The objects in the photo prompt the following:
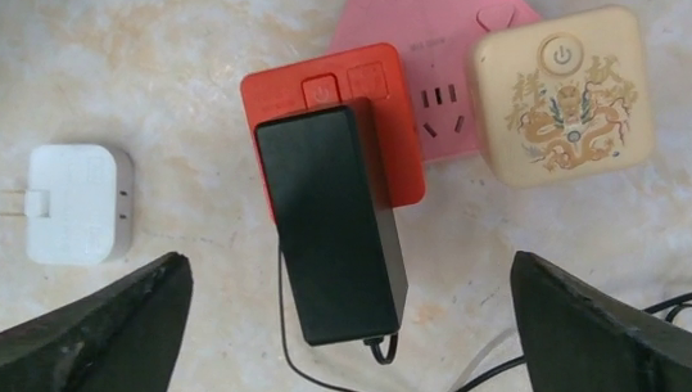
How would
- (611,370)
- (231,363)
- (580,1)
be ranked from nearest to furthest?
1. (611,370)
2. (580,1)
3. (231,363)

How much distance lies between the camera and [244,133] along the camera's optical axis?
303mm

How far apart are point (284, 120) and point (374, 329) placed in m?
0.067

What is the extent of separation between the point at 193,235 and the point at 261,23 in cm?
12.1

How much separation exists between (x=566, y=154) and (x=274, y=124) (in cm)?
10.3

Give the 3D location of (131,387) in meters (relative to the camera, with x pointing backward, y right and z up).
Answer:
(-0.117, -0.044, -0.040)

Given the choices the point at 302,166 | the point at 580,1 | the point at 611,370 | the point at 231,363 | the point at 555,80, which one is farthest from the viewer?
the point at 231,363

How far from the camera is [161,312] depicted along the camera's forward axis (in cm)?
13.3

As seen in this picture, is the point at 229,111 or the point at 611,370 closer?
the point at 611,370

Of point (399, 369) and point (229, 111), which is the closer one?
point (399, 369)

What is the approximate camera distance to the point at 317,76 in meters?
0.198

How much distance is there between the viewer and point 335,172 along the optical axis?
6.21 inches

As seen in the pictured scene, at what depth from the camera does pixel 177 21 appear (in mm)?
312

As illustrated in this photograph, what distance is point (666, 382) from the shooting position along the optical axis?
0.251 ft

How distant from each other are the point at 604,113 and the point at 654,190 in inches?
4.08

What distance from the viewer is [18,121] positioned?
32.8 centimetres

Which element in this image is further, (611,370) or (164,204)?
(164,204)

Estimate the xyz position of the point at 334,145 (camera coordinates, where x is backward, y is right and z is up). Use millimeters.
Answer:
(-156, -3, 14)

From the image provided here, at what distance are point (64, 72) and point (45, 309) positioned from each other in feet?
0.446

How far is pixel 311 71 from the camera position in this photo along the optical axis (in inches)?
7.81

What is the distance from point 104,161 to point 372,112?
0.174 meters

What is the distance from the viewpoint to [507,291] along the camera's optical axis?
276 millimetres

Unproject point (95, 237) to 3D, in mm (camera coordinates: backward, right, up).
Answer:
(-301, -134, -22)
